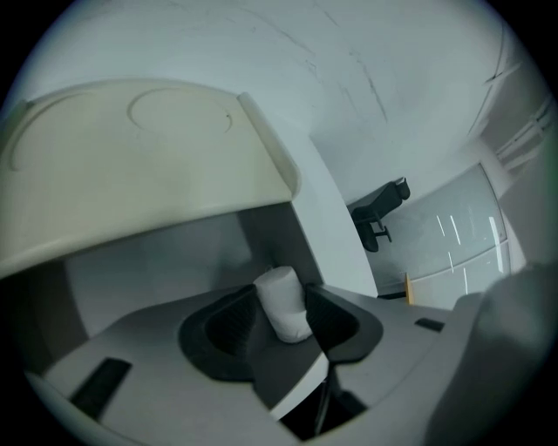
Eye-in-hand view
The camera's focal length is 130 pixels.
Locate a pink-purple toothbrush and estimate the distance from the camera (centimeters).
I can't see the pink-purple toothbrush here.
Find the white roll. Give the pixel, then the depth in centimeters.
283,301, 9.6 centimeters
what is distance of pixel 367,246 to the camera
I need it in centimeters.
About 138.6 centimeters.
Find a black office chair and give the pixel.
379,209
